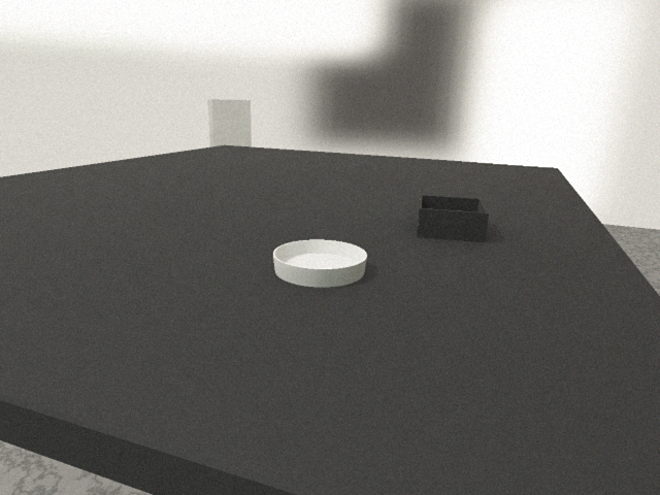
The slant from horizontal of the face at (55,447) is 90°.
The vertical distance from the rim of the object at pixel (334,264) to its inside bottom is 0.013 m.
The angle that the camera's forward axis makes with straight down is 73°.
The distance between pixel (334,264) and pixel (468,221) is 0.177 m.
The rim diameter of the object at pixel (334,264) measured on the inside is 0.079 m.
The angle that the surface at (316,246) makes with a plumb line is 6°.
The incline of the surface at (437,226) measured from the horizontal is 90°.
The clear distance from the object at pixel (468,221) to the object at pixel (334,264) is 0.116 m.
